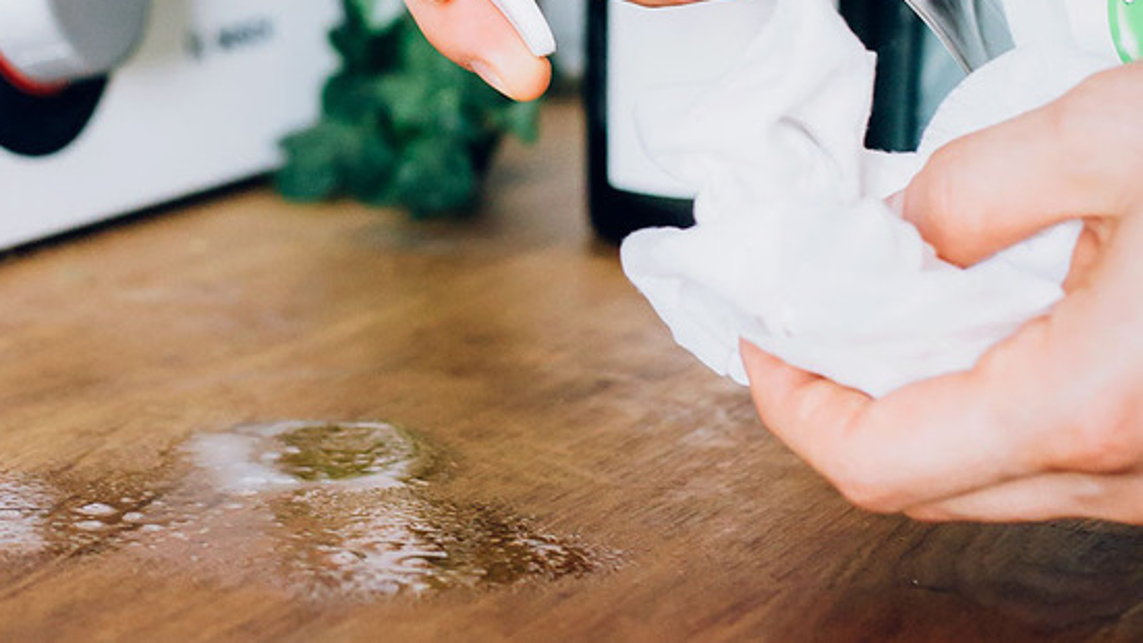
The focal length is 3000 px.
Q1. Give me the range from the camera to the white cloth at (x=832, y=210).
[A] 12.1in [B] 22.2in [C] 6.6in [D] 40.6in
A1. B

